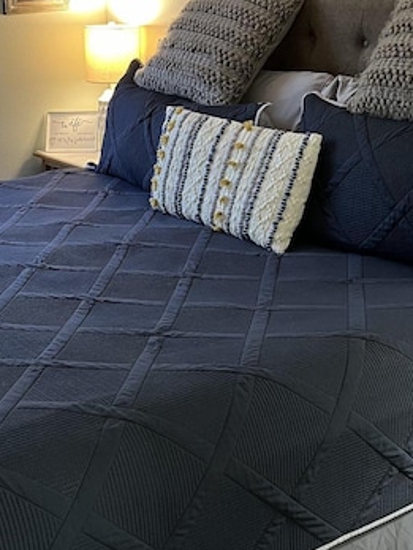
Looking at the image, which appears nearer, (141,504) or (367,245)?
(141,504)

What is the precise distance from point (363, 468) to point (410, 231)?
2.21 feet

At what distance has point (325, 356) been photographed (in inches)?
79.3

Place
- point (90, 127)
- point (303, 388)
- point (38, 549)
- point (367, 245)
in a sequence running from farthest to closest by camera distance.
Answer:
point (90, 127)
point (367, 245)
point (303, 388)
point (38, 549)

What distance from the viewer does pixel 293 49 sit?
3.33 m

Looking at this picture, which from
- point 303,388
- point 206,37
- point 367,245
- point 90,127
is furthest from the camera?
point 90,127

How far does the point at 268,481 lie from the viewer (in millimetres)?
1878

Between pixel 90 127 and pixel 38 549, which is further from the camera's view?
pixel 90 127

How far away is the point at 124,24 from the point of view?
166 inches

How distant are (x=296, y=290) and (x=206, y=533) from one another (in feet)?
2.34

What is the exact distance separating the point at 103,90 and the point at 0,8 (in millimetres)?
603

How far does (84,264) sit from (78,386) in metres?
0.73

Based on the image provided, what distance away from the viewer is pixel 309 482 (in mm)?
1925

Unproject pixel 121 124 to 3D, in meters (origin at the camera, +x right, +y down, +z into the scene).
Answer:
(-0.29, -0.51, 3.33)

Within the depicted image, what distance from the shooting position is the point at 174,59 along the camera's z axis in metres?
3.27

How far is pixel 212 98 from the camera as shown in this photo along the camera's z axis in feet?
10.2

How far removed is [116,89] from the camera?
3.47 m

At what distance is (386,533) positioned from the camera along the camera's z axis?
2.09 metres

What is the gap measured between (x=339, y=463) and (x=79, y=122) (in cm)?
269

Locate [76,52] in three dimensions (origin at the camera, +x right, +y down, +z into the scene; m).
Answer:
(-0.58, -0.99, 4.39)

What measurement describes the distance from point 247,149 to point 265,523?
1176mm

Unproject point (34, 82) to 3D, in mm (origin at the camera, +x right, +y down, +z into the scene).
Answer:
(-752, -839, 4285)

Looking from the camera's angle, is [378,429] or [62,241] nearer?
[378,429]
